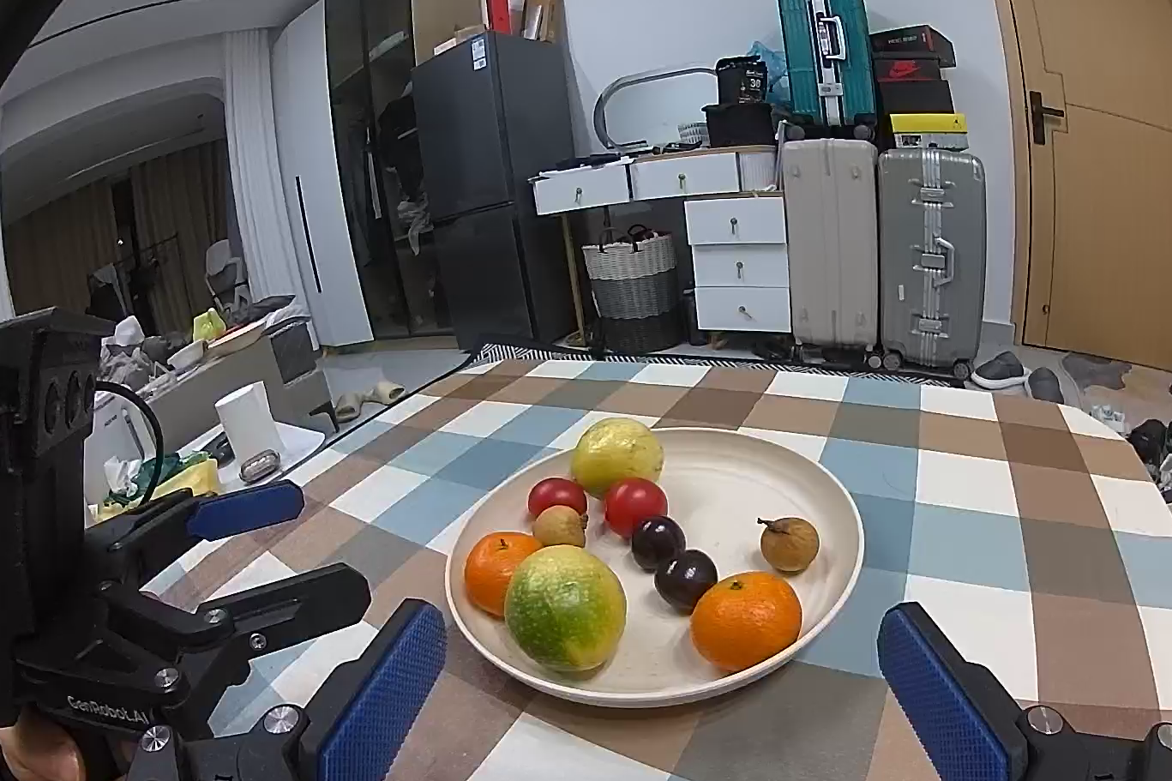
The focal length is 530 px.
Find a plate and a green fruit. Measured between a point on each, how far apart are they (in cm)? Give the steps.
Plate: at (721, 478), depth ≈ 33.4 cm
Green fruit: at (563, 603), depth ≈ 19.4 cm
Gap across the image ≈ 8.7 cm
Depth gap = 33.4 - 19.4 = 14.0 cm
Total distance = sqrt(gap across the image^2 + depth gap^2) = sqrt(8.7^2 + 14.0^2) = 16.5 cm
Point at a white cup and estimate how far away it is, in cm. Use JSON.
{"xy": [244, 413], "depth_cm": 65.5}
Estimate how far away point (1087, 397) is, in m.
1.408
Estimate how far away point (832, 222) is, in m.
1.614
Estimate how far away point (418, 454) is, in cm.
43.7
